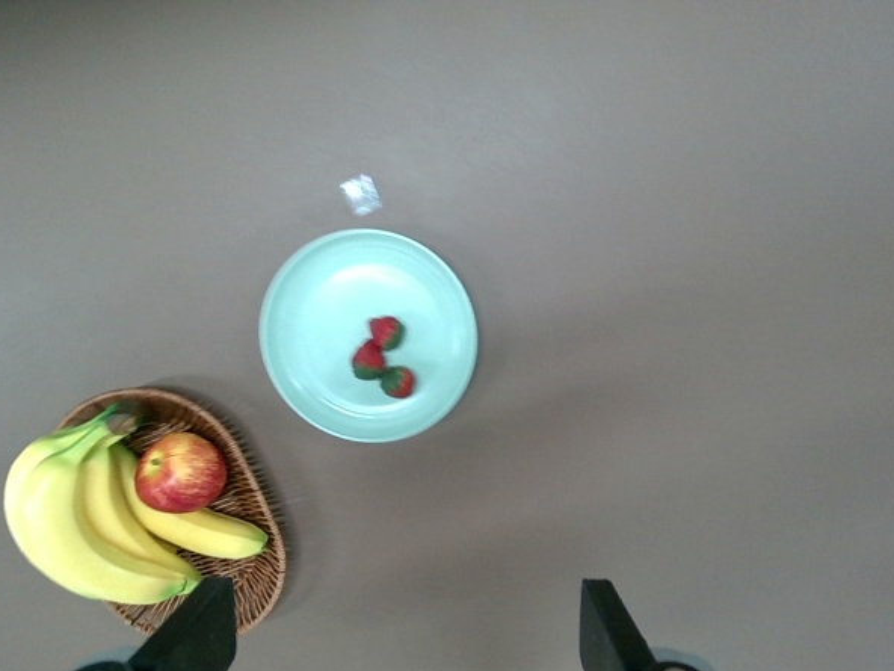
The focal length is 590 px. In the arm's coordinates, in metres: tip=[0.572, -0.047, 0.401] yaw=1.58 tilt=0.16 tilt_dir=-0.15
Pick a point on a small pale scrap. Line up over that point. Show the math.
Small pale scrap: pixel (361, 194)
Spot straight below the gripper: (446, 332)
Gap right in the image ≈ -0.075 m
Gap up in the image ≈ 0.127 m
Image right, in the arm's axes = (cos(yaw), sin(yaw)) = (cos(1.58), sin(1.58)) = (-0.009, 1.000)
Image up, in the arm's axes = (-sin(yaw), cos(yaw)) = (-1.000, -0.009)
Move = gap right × image right + gap up × image up = -0.075 × (-0.009, 1.000) + 0.127 × (-1.000, -0.009) = (-0.126, -0.076) m
Target = tip + move = (0.572, -0.047) + (-0.126, -0.076) = (0.446, -0.123) m
Length of the move = √((-0.126)² + (-0.076)²) = 0.147 m
Lined up to begin with (within 0.02 m)? 0.147 ≥ 0.02, so no
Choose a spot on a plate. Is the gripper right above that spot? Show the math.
Plate: pixel (320, 299)
Spot straight below the gripper: (446, 332)
Gap right in the image ≈ -0.117 m
Gap up in the image ≈ 0.032 m
Image right, in the arm's axes = (cos(yaw), sin(yaw)) = (cos(1.58), sin(1.58)) = (-0.009, 1.000)
Image up, in the arm's axes = (-sin(yaw), cos(yaw)) = (-1.000, -0.009)
Move = gap right × image right + gap up × image up = -0.117 × (-0.009, 1.000) + 0.032 × (-1.000, -0.009) = (-0.031, -0.117) m
Target = tip + move = (0.572, -0.047) + (-0.031, -0.117) = (0.541, -0.164) m
Length of the move = √((-0.031)² + (-0.117)²) = 0.121 m
Lined up (within 0.02 m)? 0.121 ≥ 0.02, so no
